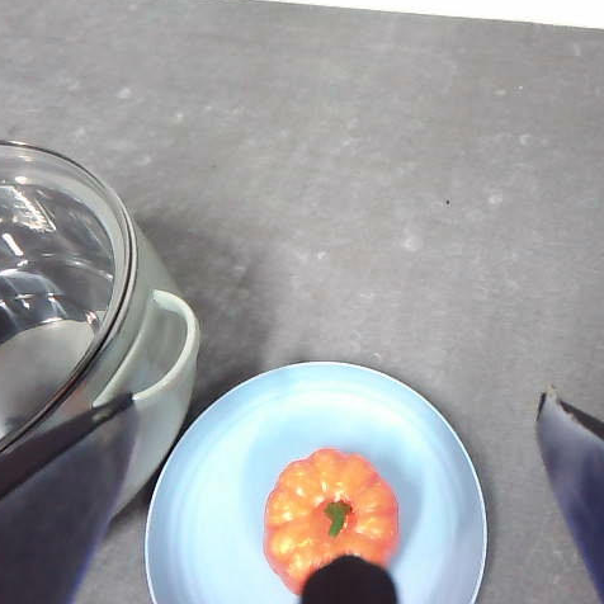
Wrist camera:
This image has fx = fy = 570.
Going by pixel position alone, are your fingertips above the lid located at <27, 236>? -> No.
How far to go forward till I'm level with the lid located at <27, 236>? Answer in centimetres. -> 26.5 centimetres.
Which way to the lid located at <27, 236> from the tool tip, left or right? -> Left.
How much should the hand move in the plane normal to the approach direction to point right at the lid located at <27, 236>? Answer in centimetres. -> 21.2 centimetres left, 3.0 centimetres down.
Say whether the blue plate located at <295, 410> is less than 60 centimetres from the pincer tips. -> Yes.
